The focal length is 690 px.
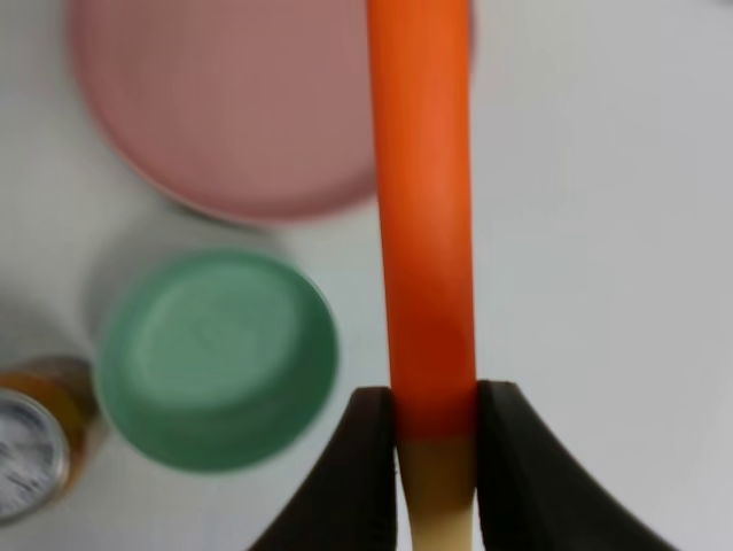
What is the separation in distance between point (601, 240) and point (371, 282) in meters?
0.156

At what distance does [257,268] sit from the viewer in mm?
384

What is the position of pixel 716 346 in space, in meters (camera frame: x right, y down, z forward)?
(0.233, 0.047, 0.466)

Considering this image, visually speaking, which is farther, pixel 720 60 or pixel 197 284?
pixel 720 60

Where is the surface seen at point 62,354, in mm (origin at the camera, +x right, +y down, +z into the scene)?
(-161, 42, 369)

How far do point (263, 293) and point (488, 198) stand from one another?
6.00 inches

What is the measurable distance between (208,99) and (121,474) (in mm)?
211

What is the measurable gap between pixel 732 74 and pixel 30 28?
0.442 meters

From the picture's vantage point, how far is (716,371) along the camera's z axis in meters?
0.465

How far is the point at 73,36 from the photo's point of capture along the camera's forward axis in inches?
14.43

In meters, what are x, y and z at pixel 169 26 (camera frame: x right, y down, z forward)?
(-0.108, -0.136, 0.383)

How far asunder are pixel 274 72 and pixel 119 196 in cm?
11.1

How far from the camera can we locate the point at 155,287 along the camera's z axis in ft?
1.230

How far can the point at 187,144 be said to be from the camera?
384 mm

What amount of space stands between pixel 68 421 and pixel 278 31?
9.35 inches

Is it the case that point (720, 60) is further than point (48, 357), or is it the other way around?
point (720, 60)

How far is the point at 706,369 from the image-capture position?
0.464 meters

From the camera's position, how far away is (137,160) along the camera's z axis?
1.203ft

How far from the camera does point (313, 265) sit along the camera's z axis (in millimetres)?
403

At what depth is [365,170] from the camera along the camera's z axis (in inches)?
16.08

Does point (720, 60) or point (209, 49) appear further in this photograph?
point (720, 60)
